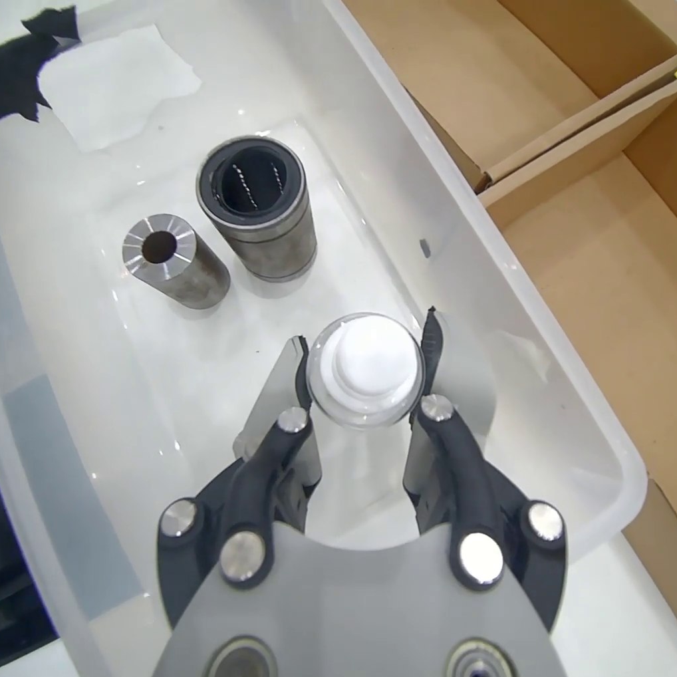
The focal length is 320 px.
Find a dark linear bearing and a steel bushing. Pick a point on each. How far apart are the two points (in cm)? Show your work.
Dark linear bearing: at (262, 212), depth ≈ 14.7 cm
Steel bushing: at (174, 265), depth ≈ 16.0 cm
Difference across the image ≈ 5.4 cm
Depth difference = 16.0 - 14.7 = 1.3 cm
Straight-line distance = √(difference across the image² + depth difference²) = √(5.4² + 1.3²) = 5.6 cm
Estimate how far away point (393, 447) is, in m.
0.200
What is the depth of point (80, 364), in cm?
19.4
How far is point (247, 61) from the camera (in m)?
0.185
